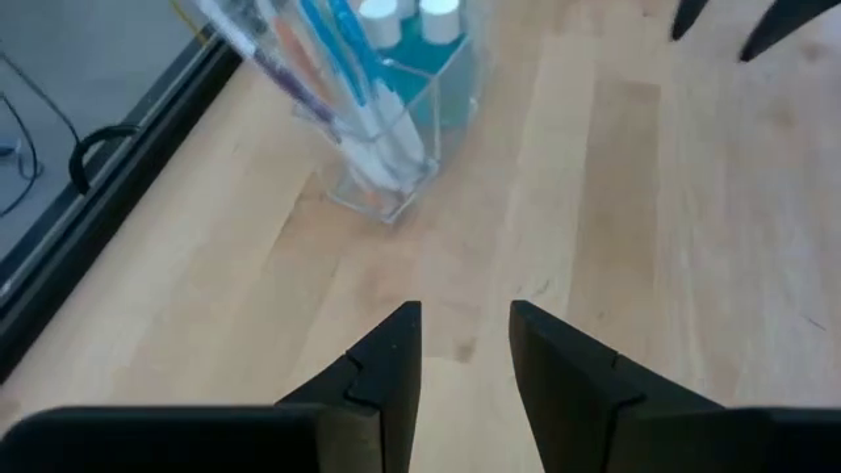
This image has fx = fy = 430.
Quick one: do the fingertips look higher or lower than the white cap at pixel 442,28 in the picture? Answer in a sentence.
In the picture, the fingertips appear lower than the white cap at pixel 442,28.
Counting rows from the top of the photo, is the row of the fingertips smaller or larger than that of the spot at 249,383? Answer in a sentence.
The row number is smaller for the fingertips.
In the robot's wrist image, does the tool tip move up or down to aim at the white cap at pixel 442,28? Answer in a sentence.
To line up on the white cap at pixel 442,28, the camera view shows the gripper should go up.
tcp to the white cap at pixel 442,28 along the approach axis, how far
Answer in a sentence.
The gripper's remaining advance to be level with the white cap at pixel 442,28 is 17.7 cm.
